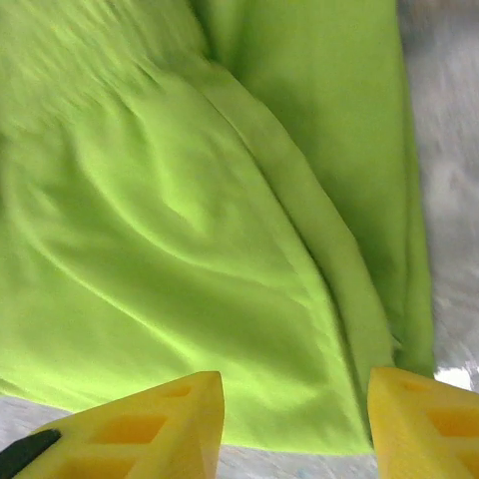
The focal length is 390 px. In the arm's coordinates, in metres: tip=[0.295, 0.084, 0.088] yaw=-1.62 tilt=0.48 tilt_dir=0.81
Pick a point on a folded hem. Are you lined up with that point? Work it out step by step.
Folded hem: pixel (323, 234)
Spot straight below the gripper: (337, 332)
Error right in the image ≈ -0.006 m
Error up in the image ≈ 0.033 m
Image right, in the arm's axes = (cos(yaw), sin(yaw)) = (cos(-1.62), sin(-1.62)) = (-0.049, -0.999)
Image up, in the arm's axes = (-sin(yaw), cos(yaw)) = (0.999, -0.049)
Move = error right × image right + error up × image up = -0.006 × (-0.049, -0.999) + 0.033 × (0.999, -0.049) = (0.033, 0.004) m
Goal = tip + move = (0.295, 0.084) + (0.033, 0.004) = (0.328, 0.088) m
Distance to move = √(0.033² + 0.004²) = 0.033 m
Lined up (within 0.02 m)? 0.033 ≥ 0.02, so no
